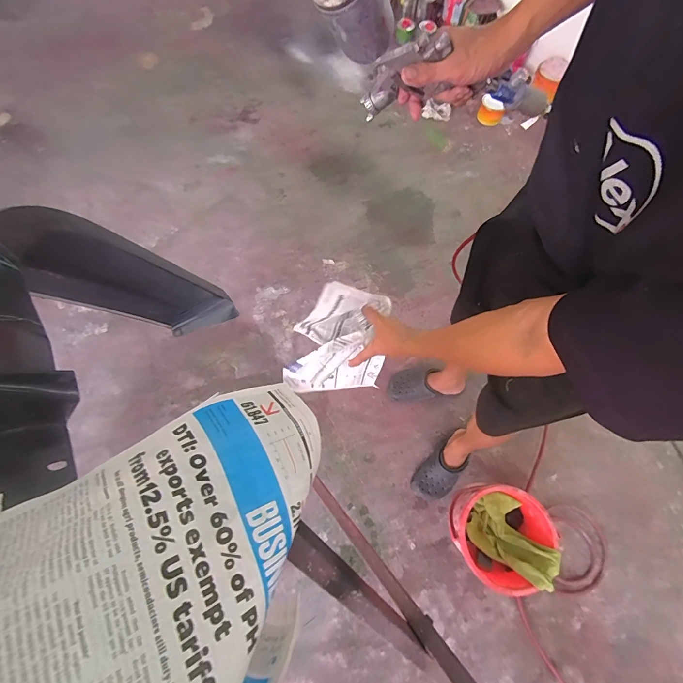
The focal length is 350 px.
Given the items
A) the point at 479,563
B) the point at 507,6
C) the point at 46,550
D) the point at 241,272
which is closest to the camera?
the point at 46,550

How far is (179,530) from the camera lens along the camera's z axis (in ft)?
0.769

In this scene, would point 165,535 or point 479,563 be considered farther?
point 479,563

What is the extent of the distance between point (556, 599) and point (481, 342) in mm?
1126

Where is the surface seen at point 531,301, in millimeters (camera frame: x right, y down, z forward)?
(206, -43, 378)

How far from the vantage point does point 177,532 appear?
23.3 centimetres

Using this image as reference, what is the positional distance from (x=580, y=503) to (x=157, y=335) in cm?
161.3

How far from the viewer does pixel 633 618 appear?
1046mm

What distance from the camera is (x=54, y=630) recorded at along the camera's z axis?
17.9 centimetres

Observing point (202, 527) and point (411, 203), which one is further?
point (411, 203)

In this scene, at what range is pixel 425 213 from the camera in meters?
1.528

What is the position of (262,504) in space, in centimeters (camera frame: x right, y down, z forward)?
(-6.2, 12.8, 27.2)

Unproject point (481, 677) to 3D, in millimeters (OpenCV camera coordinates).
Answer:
(393, 945, 977)

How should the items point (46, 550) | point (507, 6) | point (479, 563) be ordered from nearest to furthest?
point (46, 550) < point (479, 563) < point (507, 6)

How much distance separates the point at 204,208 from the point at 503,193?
1.344 metres

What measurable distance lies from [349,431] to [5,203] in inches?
94.22

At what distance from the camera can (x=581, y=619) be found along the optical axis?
103.7 centimetres

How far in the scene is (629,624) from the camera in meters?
1.040

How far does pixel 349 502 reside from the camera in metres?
1.135

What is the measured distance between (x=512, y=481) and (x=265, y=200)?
1487 mm

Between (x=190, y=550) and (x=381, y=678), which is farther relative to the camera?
(x=381, y=678)

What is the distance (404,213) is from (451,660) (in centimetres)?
146.9

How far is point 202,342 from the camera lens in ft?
4.351
